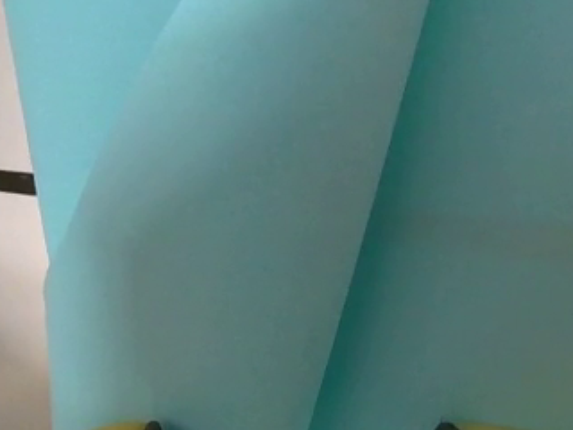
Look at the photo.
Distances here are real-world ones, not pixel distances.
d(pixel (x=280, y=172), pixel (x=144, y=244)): 2 cm.
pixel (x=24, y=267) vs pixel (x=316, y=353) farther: Pixel (x=24, y=267).
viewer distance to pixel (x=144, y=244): 10 cm.
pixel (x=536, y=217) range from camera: 8 cm.
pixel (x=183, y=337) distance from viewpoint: 10 cm.
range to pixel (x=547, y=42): 8 cm.
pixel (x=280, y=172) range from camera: 9 cm.
